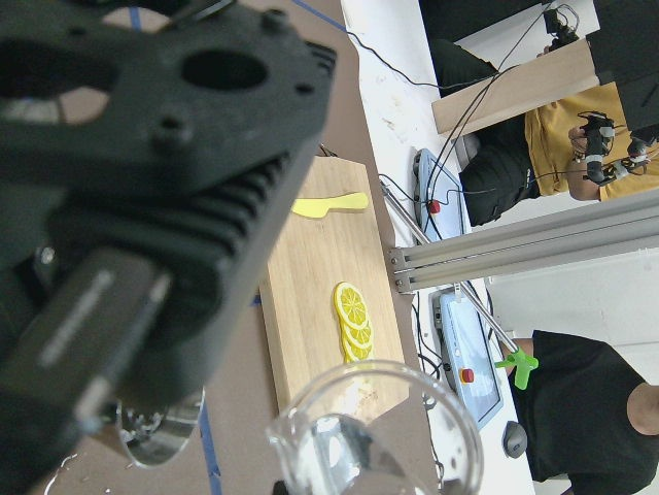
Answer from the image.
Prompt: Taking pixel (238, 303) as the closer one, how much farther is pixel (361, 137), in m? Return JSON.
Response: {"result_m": 0.652}

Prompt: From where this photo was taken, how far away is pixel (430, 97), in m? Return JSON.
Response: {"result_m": 1.324}

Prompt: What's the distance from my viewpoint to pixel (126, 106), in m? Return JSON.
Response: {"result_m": 0.072}

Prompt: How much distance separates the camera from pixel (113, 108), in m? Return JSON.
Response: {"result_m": 0.072}

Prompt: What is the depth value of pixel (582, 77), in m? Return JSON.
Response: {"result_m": 1.117}

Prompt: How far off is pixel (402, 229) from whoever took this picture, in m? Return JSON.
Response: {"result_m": 1.004}

